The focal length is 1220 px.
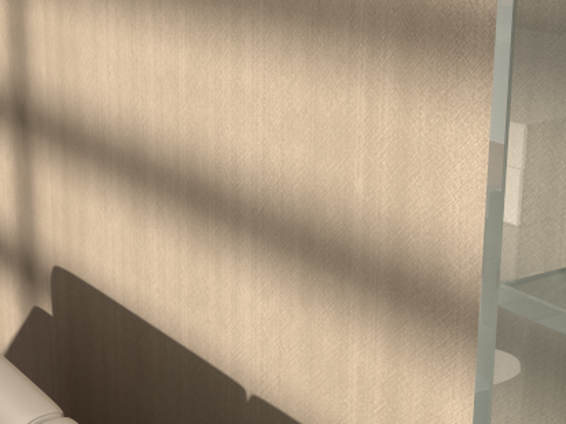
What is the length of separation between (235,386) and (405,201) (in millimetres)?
560

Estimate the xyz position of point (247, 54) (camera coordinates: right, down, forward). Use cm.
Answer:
(-5, -23, 176)

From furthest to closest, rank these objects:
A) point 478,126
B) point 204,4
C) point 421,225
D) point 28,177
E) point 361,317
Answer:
point 28,177 → point 204,4 → point 361,317 → point 421,225 → point 478,126

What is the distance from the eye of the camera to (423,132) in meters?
1.46

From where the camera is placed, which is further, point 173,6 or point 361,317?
point 173,6

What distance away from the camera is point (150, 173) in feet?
6.77

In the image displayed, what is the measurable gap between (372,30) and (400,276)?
31 centimetres

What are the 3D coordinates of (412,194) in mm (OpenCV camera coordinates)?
(158, -22, 1498)

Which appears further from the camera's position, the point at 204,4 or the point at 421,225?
the point at 204,4

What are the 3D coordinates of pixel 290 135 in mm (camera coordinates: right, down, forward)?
(10, -107, 1698)

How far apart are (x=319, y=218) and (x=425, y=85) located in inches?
11.7

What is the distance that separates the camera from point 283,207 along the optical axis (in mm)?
1740

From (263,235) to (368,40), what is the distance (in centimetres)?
39

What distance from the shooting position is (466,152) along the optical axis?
1408mm

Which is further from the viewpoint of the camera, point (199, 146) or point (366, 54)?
point (199, 146)

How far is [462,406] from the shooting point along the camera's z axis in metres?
1.48

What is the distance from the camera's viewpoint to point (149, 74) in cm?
201

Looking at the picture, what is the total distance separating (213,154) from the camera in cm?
188

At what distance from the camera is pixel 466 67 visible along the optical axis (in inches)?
54.5

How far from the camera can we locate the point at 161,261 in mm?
2080

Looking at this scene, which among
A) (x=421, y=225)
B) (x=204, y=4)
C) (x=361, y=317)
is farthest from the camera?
(x=204, y=4)

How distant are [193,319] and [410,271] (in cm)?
59
